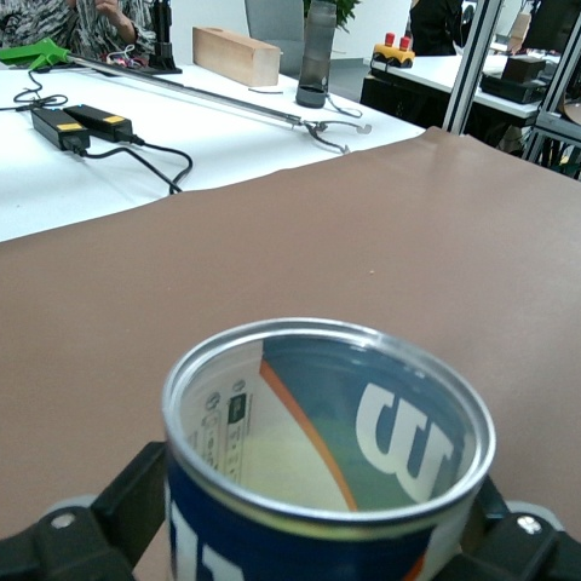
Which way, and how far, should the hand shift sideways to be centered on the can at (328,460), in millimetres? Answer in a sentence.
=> It's 6mm right.
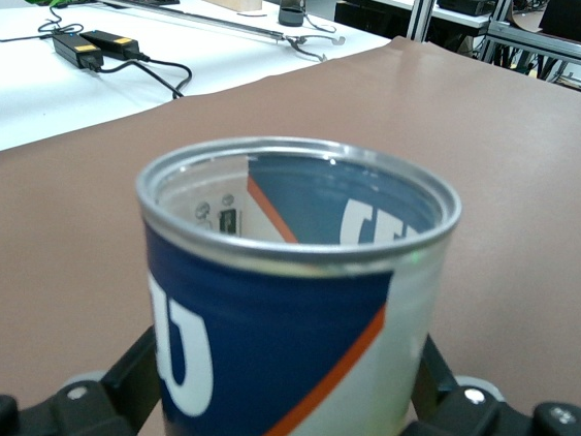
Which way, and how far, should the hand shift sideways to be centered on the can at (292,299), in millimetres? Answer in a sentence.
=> It's 5mm right.
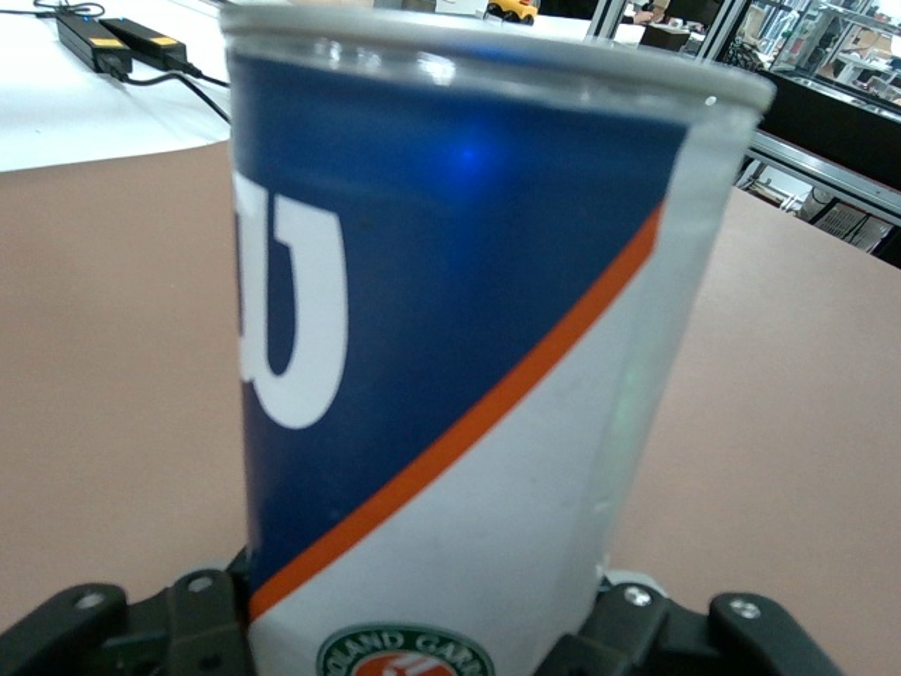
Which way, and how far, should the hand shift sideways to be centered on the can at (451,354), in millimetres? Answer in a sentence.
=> It's 10mm right.
